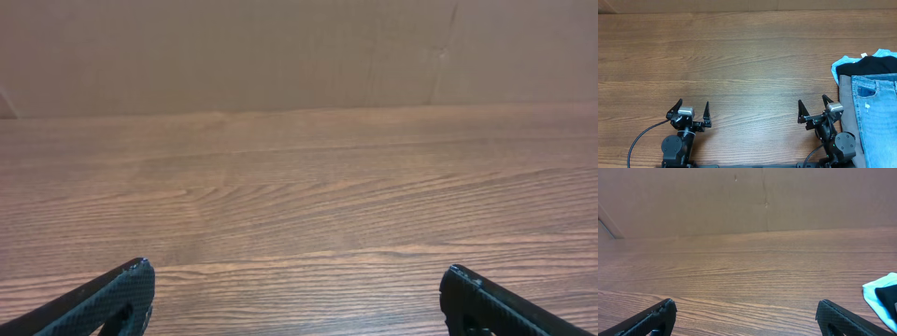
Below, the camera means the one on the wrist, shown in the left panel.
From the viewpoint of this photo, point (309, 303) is 0.26 metres away.
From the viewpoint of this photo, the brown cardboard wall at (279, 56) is 0.55 metres away.
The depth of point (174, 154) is 0.47 metres.
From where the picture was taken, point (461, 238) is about 0.33 metres away.
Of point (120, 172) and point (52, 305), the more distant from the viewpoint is point (120, 172).
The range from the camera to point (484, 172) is 0.44 metres.
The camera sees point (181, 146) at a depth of 0.49 metres.
